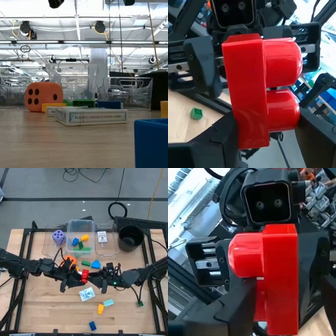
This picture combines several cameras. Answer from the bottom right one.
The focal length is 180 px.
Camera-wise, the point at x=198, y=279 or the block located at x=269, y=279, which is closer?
It looks like the block located at x=269, y=279 is nearer.
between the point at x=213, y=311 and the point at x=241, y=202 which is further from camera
The point at x=241, y=202 is further.
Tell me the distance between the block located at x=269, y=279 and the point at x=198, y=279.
Estimated: 0.134 m.
